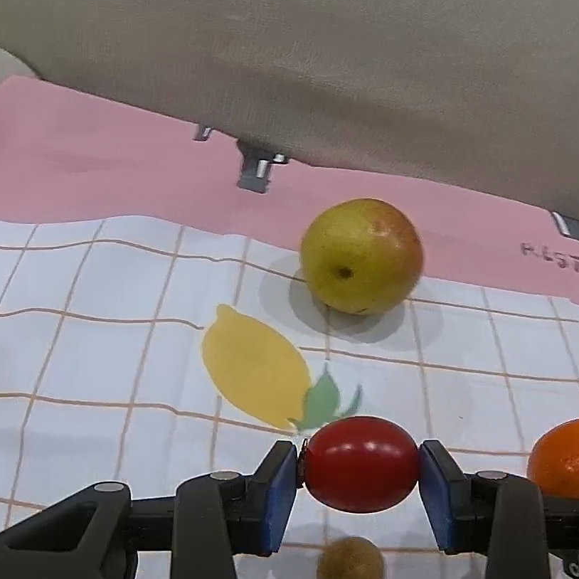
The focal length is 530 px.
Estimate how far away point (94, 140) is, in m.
0.32
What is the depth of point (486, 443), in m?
0.25
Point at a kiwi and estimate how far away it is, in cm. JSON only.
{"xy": [351, 568], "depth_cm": 17.9}
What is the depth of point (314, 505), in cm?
21.0
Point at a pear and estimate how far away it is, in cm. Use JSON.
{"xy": [361, 255], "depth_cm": 25.1}
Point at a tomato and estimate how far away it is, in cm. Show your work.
Location: (361, 463)
Opposite edges: (358, 513), (363, 415)
Size in pixels = √((363 − 358)² + (513 − 415)²) = 98 px
Physical size ≈ 2.9 cm
Depth = focal length × physical size / size in pixels = 530 × 2.9 / 98 = 15.7 cm
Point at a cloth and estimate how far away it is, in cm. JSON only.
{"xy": [6, 365], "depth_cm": 21.3}
